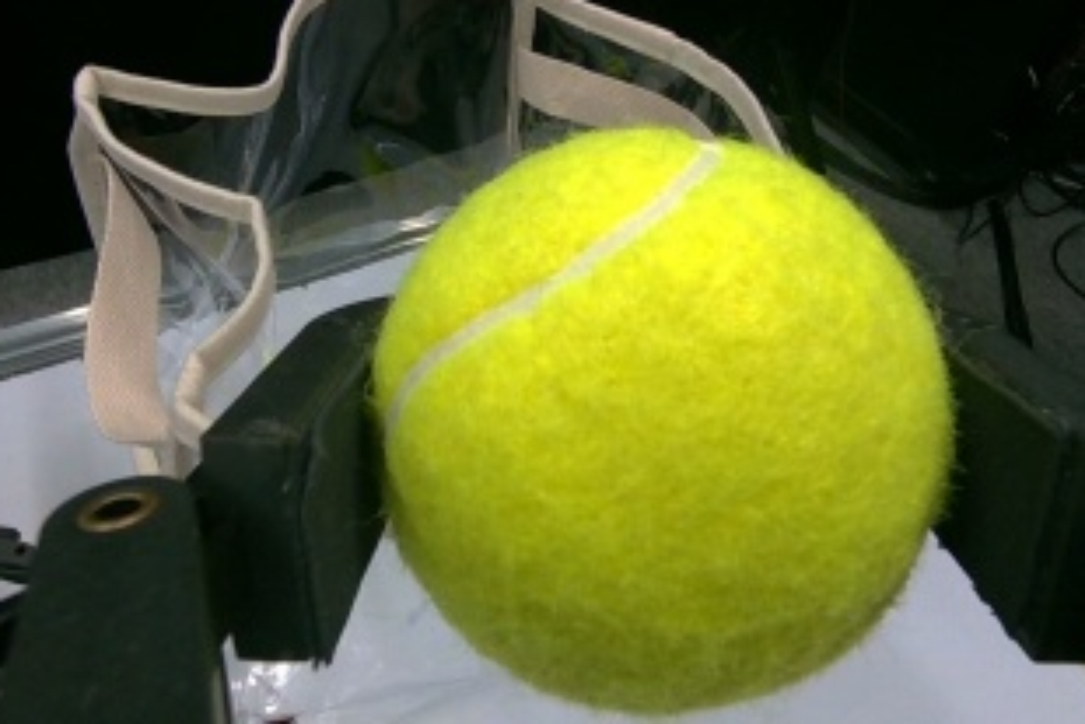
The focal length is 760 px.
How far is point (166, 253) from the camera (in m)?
0.304
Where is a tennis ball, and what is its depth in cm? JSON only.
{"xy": [659, 396], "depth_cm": 6.6}
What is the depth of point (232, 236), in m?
0.263
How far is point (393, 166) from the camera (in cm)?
41.5
